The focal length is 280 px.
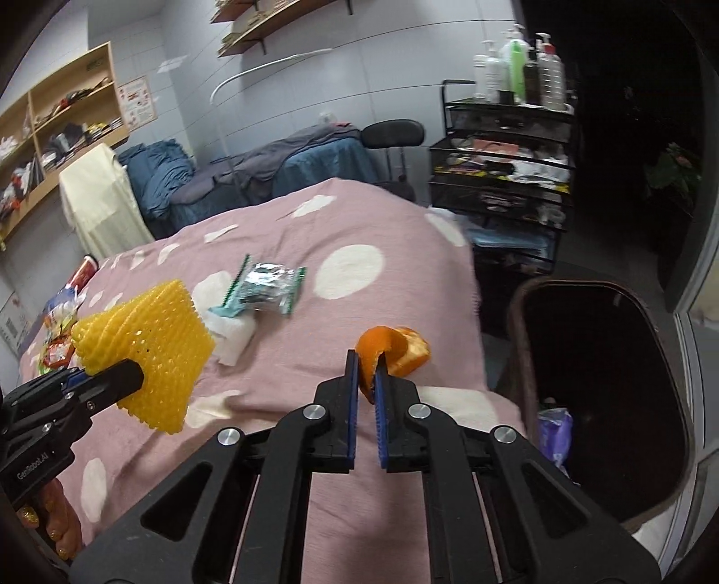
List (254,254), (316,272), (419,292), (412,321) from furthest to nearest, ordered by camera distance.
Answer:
(254,254)
(316,272)
(419,292)
(412,321)

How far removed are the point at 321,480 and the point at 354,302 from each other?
0.14 m

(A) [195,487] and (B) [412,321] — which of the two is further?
(B) [412,321]

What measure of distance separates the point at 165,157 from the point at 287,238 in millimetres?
2464

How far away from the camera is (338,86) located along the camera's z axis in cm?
115.3

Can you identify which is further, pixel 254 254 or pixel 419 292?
pixel 254 254

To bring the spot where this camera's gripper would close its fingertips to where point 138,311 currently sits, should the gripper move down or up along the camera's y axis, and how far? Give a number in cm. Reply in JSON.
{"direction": "up", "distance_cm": 2.5}

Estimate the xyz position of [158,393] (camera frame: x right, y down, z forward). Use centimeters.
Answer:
(-12.0, 6.0, 11.9)

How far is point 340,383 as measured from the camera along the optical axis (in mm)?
94

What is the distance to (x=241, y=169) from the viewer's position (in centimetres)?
89.0

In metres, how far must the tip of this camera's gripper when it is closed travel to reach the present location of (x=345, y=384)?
0.04

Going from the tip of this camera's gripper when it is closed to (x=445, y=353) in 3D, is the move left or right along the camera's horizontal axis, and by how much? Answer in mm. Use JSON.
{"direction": "right", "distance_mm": 59}

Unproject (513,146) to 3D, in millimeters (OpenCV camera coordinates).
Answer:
(338, -328, 504)

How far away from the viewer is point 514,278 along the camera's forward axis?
0.62 m

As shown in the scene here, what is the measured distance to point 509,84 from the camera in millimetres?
533

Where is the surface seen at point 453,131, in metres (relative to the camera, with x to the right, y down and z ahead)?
(0.230, -0.416, 0.613)

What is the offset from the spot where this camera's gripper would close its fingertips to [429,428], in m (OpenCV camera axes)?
(0.017, 0.002, -0.059)

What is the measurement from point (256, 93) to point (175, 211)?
97.1 centimetres

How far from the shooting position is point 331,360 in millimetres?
184

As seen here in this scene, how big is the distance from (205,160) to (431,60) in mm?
2444

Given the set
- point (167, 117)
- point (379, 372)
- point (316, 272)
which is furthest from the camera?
point (167, 117)

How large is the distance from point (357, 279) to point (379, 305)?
41mm

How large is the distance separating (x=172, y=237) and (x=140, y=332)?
0.62 m

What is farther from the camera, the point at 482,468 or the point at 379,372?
the point at 379,372

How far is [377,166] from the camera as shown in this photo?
1.28m

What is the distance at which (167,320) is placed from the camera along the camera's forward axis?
0.13 meters

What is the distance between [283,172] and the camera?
0.89m
